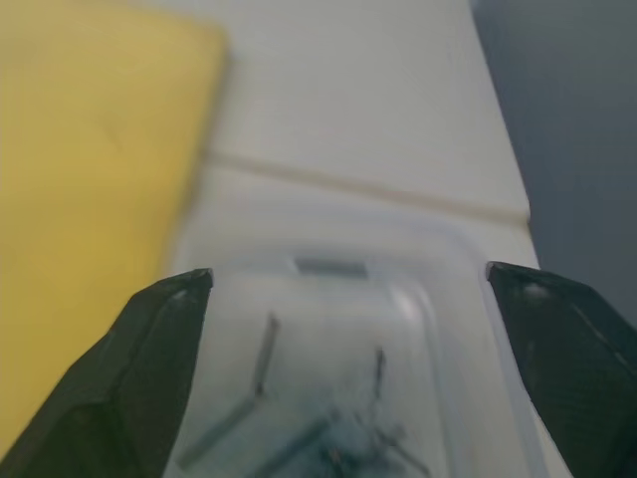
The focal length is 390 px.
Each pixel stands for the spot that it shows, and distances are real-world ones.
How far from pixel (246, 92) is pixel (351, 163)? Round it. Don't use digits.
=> nine centimetres
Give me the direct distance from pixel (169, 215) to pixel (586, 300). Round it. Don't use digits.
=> eighteen centimetres
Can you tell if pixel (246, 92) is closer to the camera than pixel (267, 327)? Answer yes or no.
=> no
